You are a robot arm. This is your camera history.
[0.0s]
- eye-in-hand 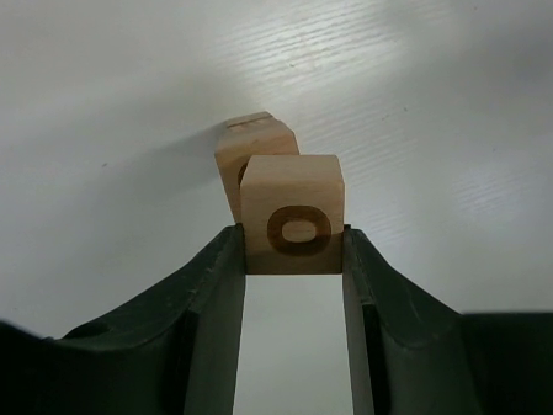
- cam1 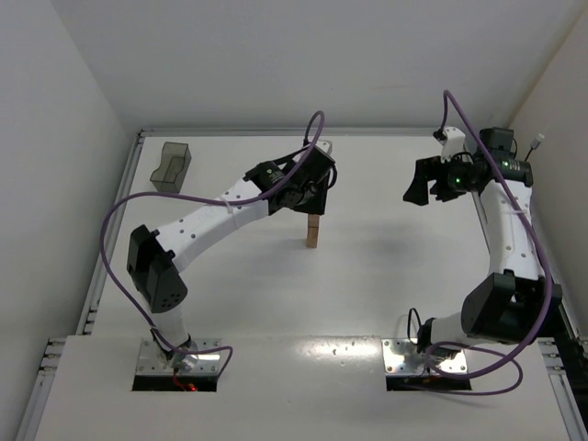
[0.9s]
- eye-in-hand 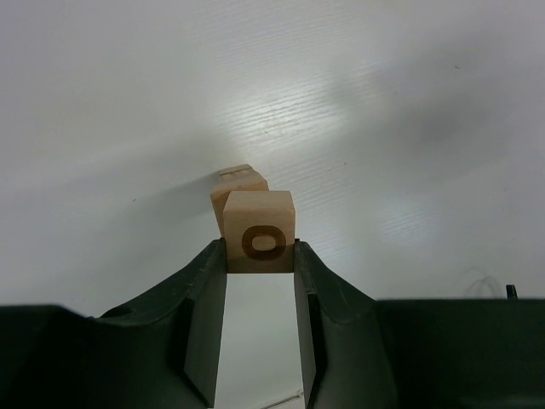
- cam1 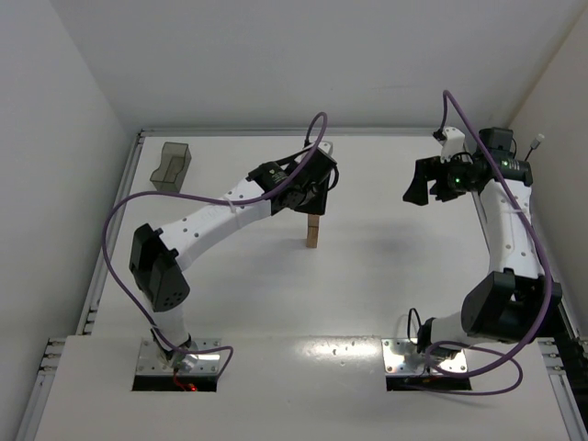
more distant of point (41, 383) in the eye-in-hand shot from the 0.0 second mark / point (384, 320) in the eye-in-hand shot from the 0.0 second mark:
Point (384, 320) in the eye-in-hand shot from the 0.0 second mark.
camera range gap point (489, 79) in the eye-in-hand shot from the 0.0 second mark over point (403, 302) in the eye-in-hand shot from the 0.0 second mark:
27 cm.
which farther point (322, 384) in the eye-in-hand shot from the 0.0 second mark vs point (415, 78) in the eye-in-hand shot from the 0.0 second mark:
Point (322, 384) in the eye-in-hand shot from the 0.0 second mark.
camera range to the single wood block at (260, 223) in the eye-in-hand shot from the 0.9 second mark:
14 cm.
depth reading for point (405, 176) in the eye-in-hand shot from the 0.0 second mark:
37 cm.
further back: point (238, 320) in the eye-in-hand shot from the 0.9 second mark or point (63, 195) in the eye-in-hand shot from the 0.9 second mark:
Point (238, 320) in the eye-in-hand shot from the 0.9 second mark.
